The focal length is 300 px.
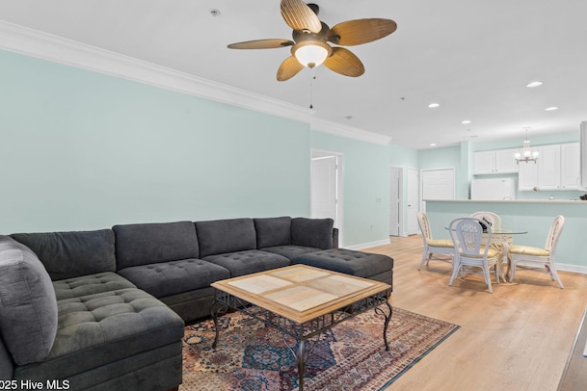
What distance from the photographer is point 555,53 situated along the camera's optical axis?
3.06 m

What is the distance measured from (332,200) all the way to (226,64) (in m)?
3.61

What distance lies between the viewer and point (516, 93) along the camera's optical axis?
4.24 m

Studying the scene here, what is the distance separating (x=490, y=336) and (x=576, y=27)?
2.73 m

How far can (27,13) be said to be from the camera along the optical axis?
7.90ft

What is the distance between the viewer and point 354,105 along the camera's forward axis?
481 centimetres

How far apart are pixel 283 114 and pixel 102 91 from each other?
8.24 ft

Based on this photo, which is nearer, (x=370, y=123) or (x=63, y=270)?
(x=63, y=270)

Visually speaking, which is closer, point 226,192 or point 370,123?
point 226,192

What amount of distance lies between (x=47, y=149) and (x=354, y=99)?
3.80 m

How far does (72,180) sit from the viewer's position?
2.96m

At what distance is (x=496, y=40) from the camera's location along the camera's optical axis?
2.82m

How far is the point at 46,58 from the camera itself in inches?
111

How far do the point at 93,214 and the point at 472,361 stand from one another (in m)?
3.63

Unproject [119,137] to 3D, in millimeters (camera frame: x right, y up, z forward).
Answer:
(-1895, 632, 3238)

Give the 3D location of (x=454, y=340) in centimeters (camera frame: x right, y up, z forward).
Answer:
(133, -120, 250)

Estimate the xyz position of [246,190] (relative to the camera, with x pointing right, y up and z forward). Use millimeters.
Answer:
(-690, 76, 4356)

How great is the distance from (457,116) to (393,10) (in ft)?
12.2

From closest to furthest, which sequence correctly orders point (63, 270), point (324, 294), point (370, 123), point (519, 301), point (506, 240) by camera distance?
point (324, 294), point (63, 270), point (519, 301), point (506, 240), point (370, 123)

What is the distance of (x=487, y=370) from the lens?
6.79 feet

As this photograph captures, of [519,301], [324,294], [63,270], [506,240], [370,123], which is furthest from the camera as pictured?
[370,123]

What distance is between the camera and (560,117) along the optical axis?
18.0 ft

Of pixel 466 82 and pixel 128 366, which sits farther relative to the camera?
pixel 466 82
